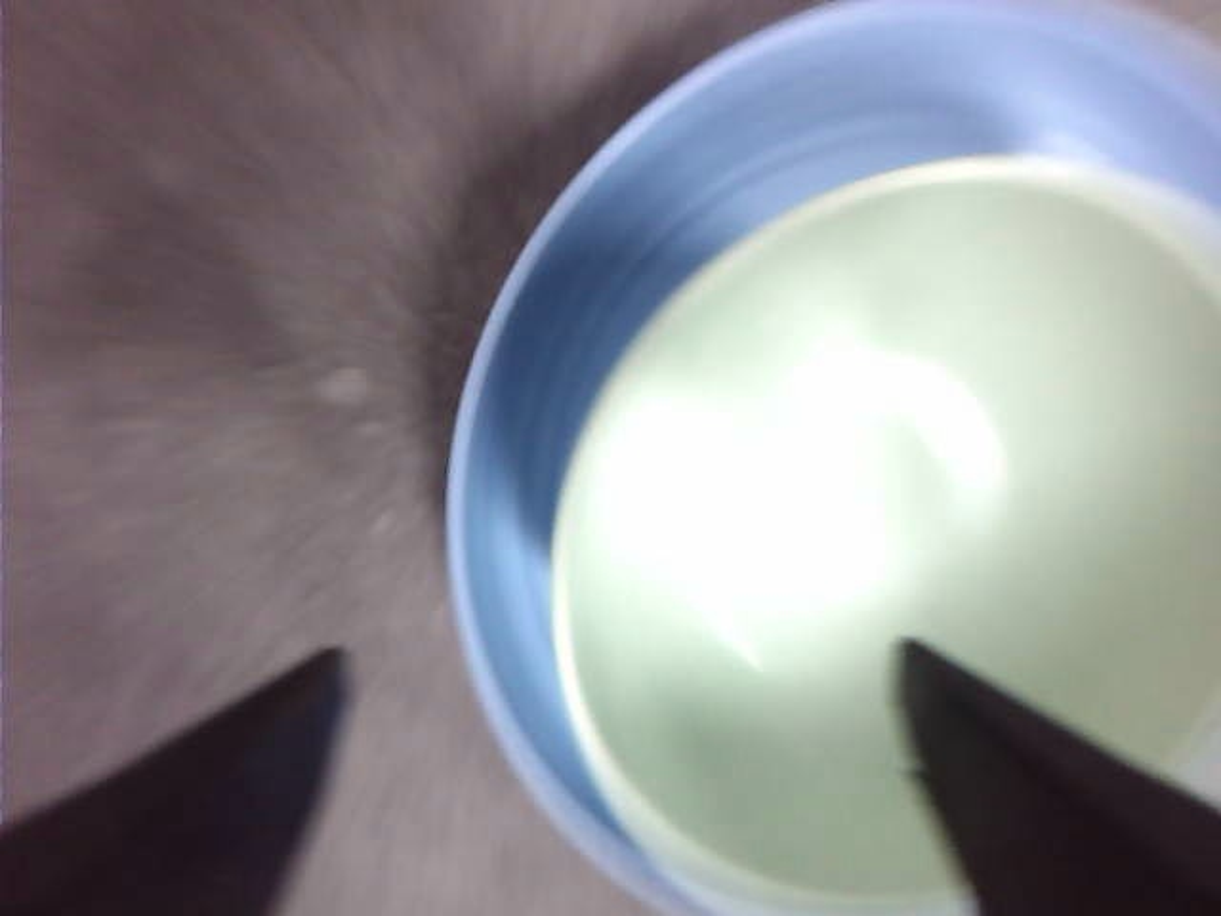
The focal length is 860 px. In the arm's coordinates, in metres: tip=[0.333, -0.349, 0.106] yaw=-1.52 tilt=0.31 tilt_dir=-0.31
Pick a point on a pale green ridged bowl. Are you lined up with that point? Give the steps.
Pale green ridged bowl: at (897, 537)
Going straight down, the gripper lands at: (606, 601)
Offset right in the image ≈ 0.069 m
Offset up in the image ≈ 0.006 m
Image right, in the arm's axes = (cos(yaw), sin(yaw)) = (cos(-1.52), sin(-1.52)) = (0.051, -0.999)
Image up, in the arm's axes = (-sin(yaw), cos(yaw)) = (0.999, 0.051)
Move = offset right * image right + offset up * image up = 0.069 * (0.051, -0.999) + 0.006 * (0.999, 0.051) = (0.010, -0.069) m
New position = tip + move = (0.333, -0.349) + (0.010, -0.069) = (0.343, -0.418) m
Length of the move = sqrt(0.010^2 + (-0.069)^2) = 0.070 m
Lined up (within 0.02 m)? 0.070 >= 0.02, so no
